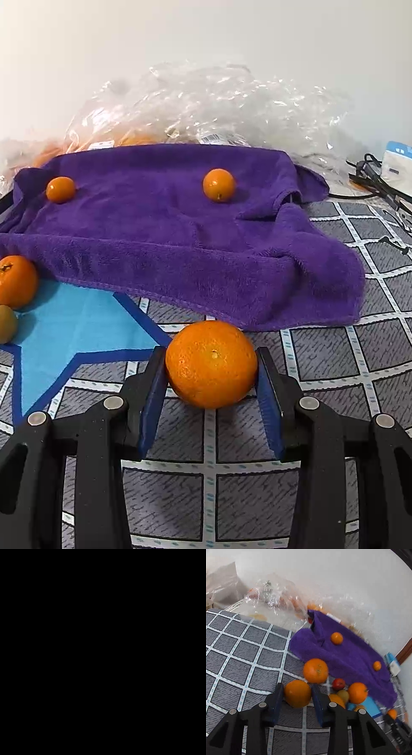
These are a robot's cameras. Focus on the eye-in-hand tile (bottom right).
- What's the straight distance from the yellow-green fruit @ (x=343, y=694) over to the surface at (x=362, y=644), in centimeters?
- They're about 26.4 cm apart.
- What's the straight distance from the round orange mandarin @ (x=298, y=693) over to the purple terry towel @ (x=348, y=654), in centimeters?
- They're about 21.2 cm apart.
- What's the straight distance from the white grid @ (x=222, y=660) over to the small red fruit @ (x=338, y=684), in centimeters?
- They're about 18.8 cm apart.
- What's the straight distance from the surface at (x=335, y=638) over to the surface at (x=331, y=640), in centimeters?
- They're about 1.1 cm apart.
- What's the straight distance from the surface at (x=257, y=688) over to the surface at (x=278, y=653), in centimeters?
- They're about 6.9 cm apart.
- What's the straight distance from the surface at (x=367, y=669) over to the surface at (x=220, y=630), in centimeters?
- They're about 38.3 cm apart.
